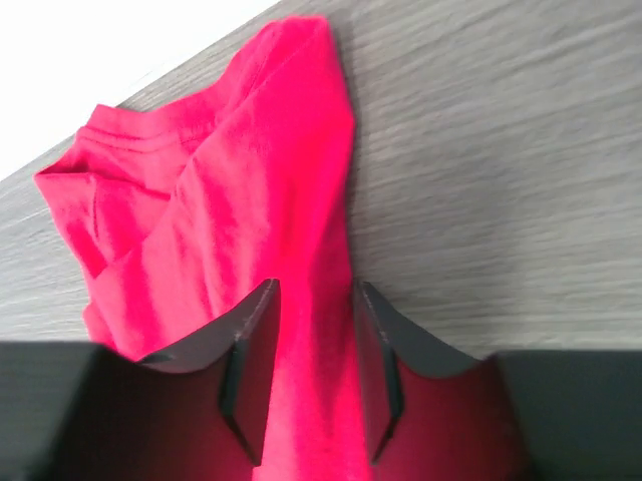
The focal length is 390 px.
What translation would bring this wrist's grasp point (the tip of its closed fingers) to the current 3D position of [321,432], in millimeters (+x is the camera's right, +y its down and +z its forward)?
(2, 57, 2)

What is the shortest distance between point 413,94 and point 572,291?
0.08m

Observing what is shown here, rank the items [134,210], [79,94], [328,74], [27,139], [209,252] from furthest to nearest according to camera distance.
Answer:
1. [27,139]
2. [79,94]
3. [134,210]
4. [209,252]
5. [328,74]

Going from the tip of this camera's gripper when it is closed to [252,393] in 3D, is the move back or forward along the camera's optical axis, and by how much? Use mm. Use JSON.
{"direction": "back", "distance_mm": 55}

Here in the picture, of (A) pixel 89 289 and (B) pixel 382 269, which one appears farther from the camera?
(A) pixel 89 289

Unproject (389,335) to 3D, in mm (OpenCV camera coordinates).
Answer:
(15, 22, 89)

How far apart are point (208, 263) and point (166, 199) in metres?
0.06

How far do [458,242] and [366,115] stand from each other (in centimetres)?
5.5

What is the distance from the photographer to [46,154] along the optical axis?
285 millimetres

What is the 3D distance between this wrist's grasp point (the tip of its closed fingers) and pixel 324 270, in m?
0.008

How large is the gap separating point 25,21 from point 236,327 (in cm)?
28.8

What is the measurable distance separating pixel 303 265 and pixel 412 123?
0.207ft

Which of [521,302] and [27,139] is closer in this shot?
[521,302]

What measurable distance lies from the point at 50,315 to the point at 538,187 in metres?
0.36

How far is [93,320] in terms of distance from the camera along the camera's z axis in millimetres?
245

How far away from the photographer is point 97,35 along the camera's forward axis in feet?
0.71

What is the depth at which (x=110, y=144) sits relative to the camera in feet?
0.73

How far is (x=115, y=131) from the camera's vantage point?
222mm

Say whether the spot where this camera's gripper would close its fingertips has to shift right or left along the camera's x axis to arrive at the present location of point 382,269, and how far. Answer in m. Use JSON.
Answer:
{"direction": "right", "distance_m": 0.025}

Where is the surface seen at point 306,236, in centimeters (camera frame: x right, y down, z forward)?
(-0.6, -0.1, 14.7)

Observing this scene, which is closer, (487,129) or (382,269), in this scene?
(487,129)

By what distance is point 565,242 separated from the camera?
11.1 centimetres

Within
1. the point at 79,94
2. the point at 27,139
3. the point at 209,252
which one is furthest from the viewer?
the point at 27,139

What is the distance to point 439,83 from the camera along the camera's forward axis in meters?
0.13

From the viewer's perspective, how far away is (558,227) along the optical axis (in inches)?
4.41

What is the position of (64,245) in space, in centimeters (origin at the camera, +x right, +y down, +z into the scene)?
(-19.0, 0.4, 28.6)

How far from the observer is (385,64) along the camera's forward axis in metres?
0.14
